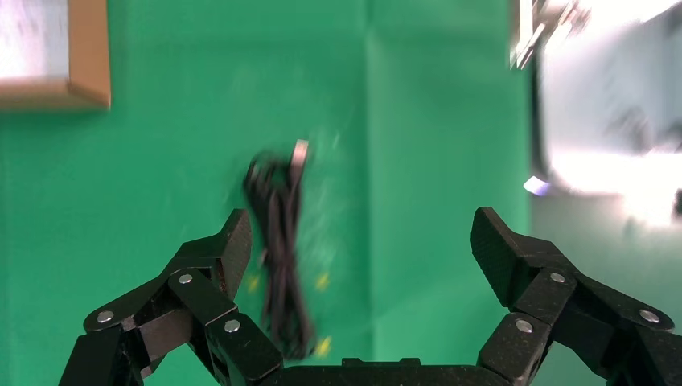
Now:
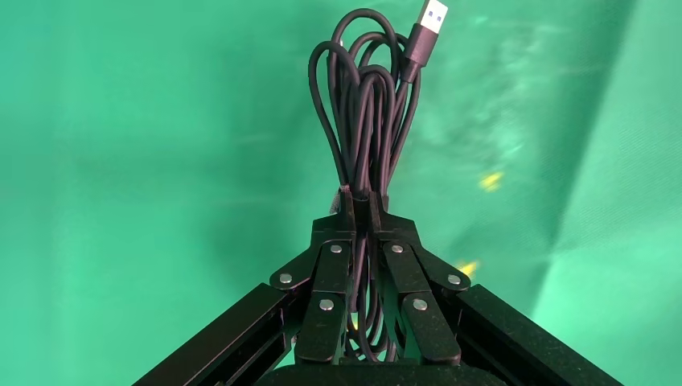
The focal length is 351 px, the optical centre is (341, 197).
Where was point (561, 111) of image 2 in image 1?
[350, 232]
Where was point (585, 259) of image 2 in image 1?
[394, 319]
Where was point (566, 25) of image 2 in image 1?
[337, 184]
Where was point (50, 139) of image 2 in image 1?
[10, 313]
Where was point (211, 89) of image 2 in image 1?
[129, 257]
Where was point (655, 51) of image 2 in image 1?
[389, 190]
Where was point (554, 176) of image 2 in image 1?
[358, 271]
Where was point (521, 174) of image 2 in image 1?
[338, 273]
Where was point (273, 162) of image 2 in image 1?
hidden
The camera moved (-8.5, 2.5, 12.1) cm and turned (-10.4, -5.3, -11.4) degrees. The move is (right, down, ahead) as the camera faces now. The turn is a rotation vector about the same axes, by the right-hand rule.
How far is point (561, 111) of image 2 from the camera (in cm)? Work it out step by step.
Same point in image 1: (350, 232)
Lens distortion: small
Without the rotation = (350, 232) rotated by (10.4, 5.3, 11.4) degrees = (382, 173)
Disparity in x = 382 - 561 = -179 px
Pixels from centre = 382 - 341 = 41 px
Depth = (focal length * move right - pixels from centre * move ahead) / disparity = (351 * (-8.5) - 41 * 12.1) / (-179) = (-2983.5 - 496.1) / (-179) = -3479.6 / (-179) = 19.4 cm
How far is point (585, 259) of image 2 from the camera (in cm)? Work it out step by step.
Same point in image 1: (394, 319)
Lens distortion: small
Without the rotation = (394, 319) rotated by (10.4, 5.3, 11.4) degrees = (406, 264)
Disparity in x = 406 - 585 = -179 px
Pixels from centre = 406 - 341 = 65 px
Depth = (focal length * move right - pixels from centre * move ahead) / disparity = (351 * (-8.5) - 65 * 12.1) / (-179) = (-2983.5 - 786.5) / (-179) = -3770 / (-179) = 21.1 cm
